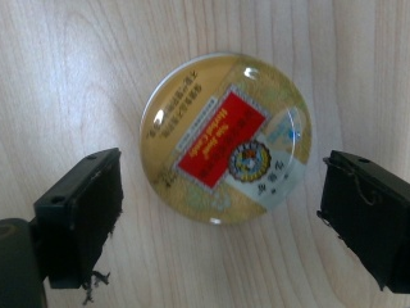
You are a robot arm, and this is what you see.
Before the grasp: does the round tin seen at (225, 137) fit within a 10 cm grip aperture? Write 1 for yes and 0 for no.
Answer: 1
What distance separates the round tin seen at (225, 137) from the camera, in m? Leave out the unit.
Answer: 0.111
